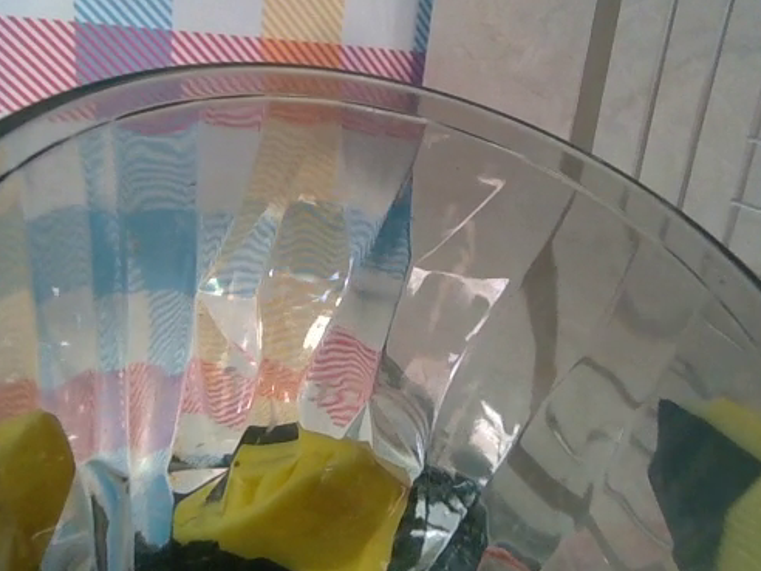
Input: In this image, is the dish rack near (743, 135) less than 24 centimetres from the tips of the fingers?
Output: No
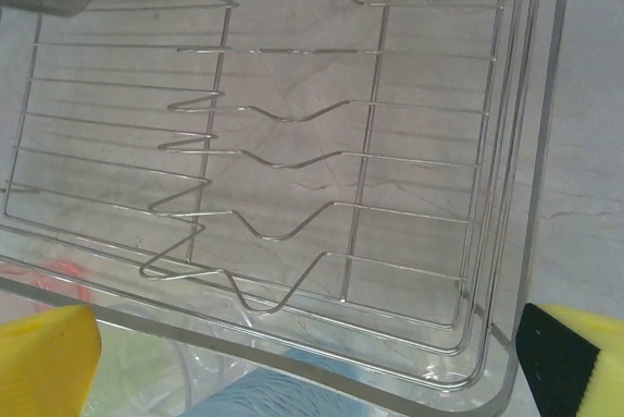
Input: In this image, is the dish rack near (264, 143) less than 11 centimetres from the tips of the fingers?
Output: No
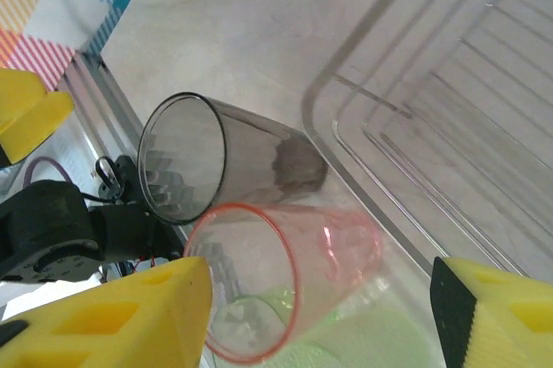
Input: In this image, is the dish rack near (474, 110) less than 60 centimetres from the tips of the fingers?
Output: Yes
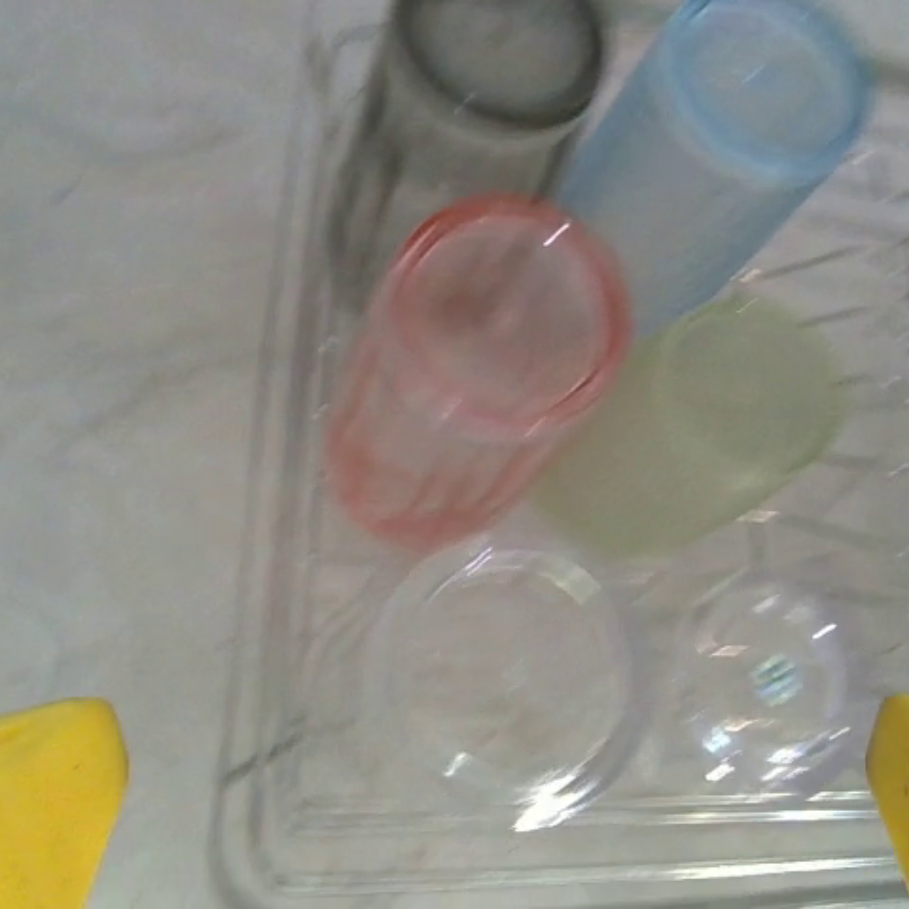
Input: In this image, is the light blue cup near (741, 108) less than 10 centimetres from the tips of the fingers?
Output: No
